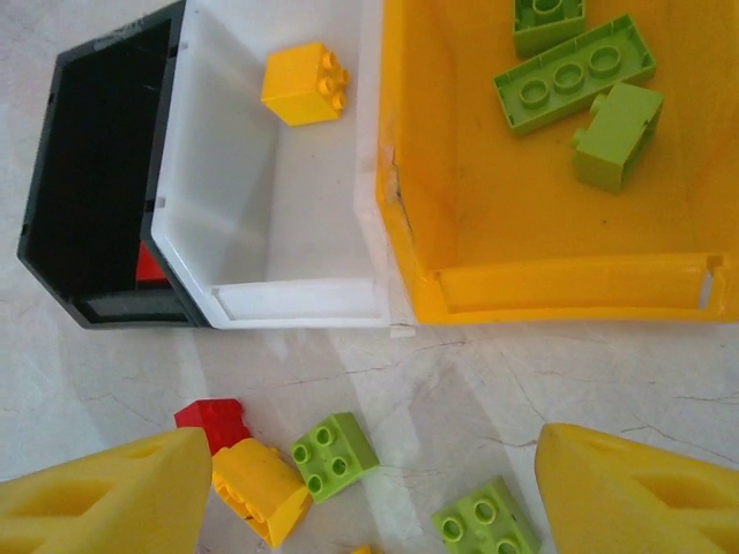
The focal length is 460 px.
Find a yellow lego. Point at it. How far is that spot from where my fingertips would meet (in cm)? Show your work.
Where the fingertips would meet: pixel (371, 449), depth ≈ 9.3 cm
Yellow lego: pixel (306, 83), depth ≈ 25.8 cm
Forward = object depth - fingertip depth = 25.8 - 9.3 = 16.5 cm
Right of the fingertips ≈ -3.4 cm
Down from the fingertips ≈ -14.6 cm
Straight-line distance = √(forward² + right² + down²) = √(16.5² + (-3.4)² + (-14.6)²) = 22.3 cm
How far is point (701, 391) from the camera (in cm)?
17.7
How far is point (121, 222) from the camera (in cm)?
32.8
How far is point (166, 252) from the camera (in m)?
0.224
